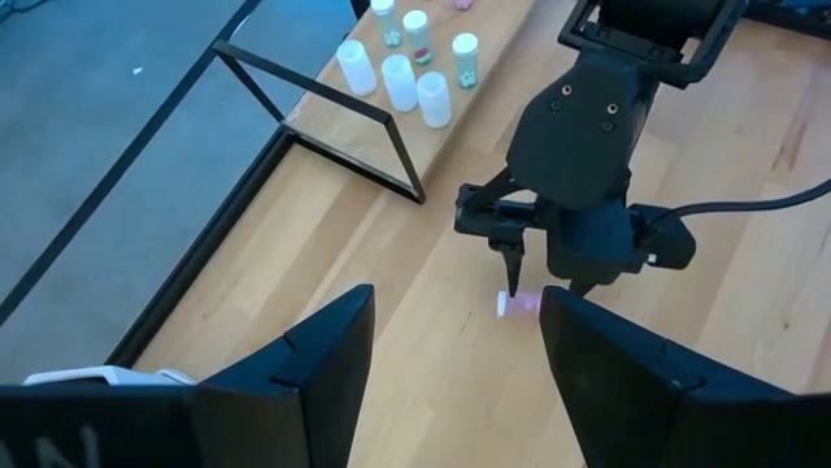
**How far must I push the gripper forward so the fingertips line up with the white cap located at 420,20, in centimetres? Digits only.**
42.0

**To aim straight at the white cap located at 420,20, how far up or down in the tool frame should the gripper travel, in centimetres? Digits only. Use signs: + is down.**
-12.3

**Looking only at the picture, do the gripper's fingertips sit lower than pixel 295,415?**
no

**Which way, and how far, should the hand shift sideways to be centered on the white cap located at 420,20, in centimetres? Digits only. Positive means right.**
-1.1

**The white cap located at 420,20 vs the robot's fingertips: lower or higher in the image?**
higher

